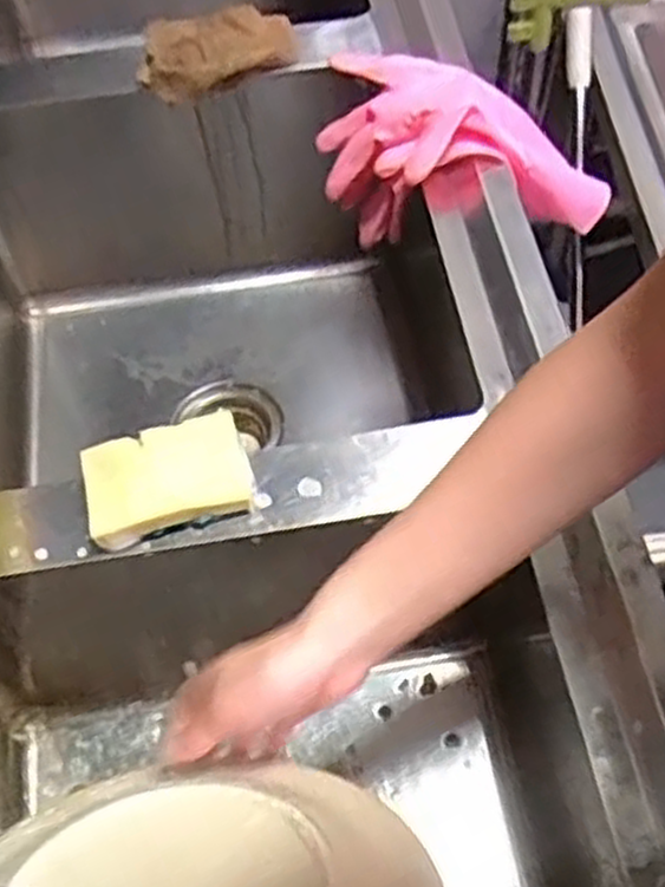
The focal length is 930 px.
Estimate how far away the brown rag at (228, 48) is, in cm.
83.7
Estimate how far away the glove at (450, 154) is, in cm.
81.3
